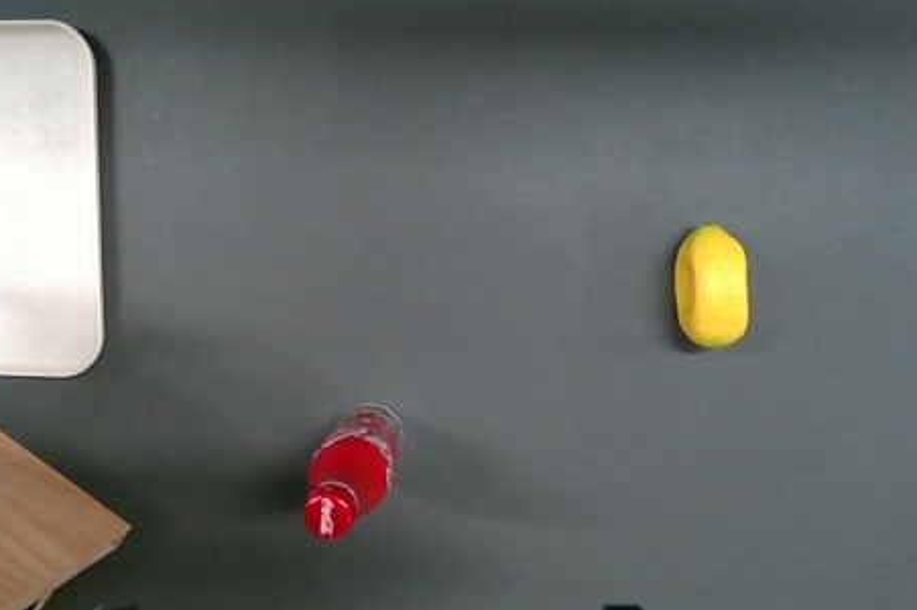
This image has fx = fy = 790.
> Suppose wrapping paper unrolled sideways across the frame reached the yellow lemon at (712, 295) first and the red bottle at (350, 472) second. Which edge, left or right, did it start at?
right
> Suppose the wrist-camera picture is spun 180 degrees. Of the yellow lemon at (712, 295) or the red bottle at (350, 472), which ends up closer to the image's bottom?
the yellow lemon
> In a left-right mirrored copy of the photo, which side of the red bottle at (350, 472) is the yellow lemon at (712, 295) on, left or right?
left
